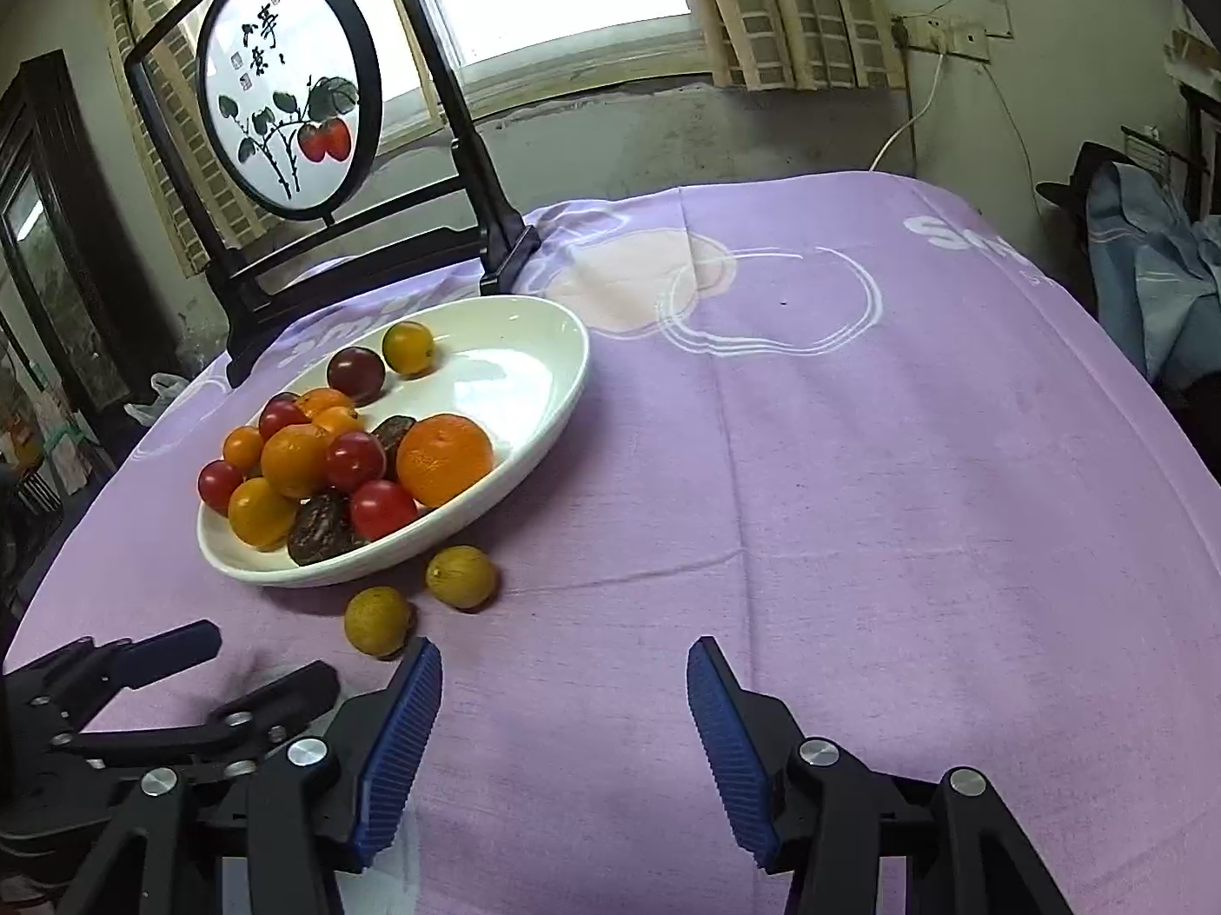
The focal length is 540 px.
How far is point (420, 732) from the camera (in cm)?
10.1
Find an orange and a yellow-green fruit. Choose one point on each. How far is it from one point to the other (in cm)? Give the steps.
Orange: pixel (444, 456), depth: about 22.5 cm
Yellow-green fruit: pixel (464, 578), depth: about 20.1 cm
Difference in the image plane: about 5.1 cm
Depth difference = 22.5 - 20.1 = 2.4 cm
Distance = sqrt(difference in the image plane^2 + depth difference^2) = sqrt(5.1^2 + 2.4^2) = 5.6 cm
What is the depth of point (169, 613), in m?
0.268
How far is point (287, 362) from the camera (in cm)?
47.8
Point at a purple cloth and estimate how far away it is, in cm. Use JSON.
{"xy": [855, 448], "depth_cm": 20.4}
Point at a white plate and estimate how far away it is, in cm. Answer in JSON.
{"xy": [512, 358], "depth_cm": 32.7}
